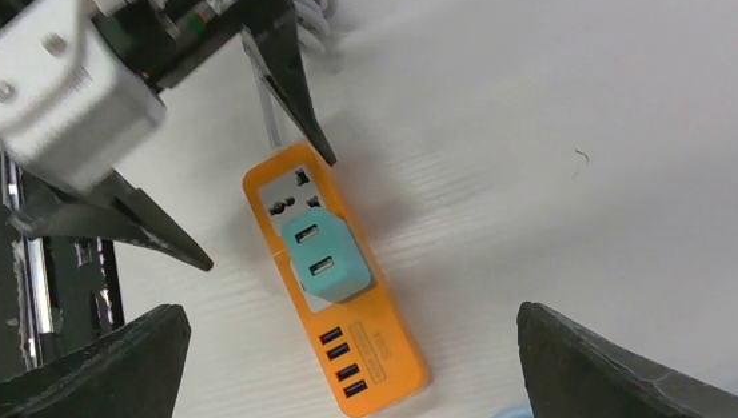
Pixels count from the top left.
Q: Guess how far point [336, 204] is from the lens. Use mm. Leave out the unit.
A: 328
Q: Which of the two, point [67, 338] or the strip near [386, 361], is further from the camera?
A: point [67, 338]
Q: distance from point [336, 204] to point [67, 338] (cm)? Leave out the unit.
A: 21.5
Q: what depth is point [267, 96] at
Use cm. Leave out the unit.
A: 39.3
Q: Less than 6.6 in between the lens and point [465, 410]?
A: No
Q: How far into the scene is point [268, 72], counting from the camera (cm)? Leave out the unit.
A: 25.6
